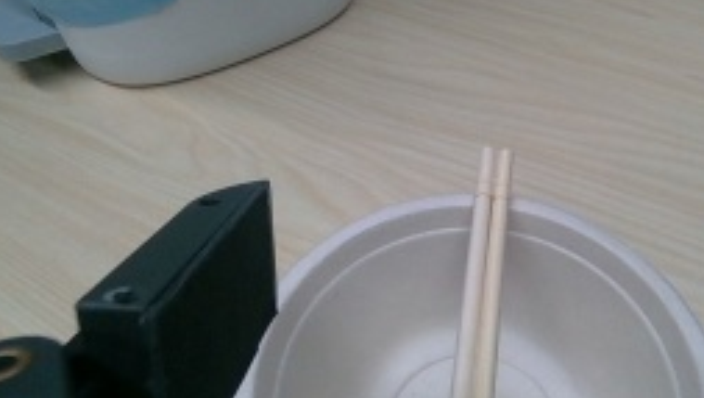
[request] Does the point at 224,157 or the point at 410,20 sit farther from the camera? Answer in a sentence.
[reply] Of the two, the point at 224,157 and the point at 410,20, the farther is the point at 410,20.
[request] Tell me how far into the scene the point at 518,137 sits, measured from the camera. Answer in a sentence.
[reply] The photo places the point at 518,137 at a depth of 292 mm.
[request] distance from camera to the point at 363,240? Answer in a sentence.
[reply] From the viewpoint of this photo, the point at 363,240 is 202 mm away.
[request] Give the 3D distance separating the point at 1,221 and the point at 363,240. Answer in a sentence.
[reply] The point at 1,221 and the point at 363,240 sit about 178 mm from each other.
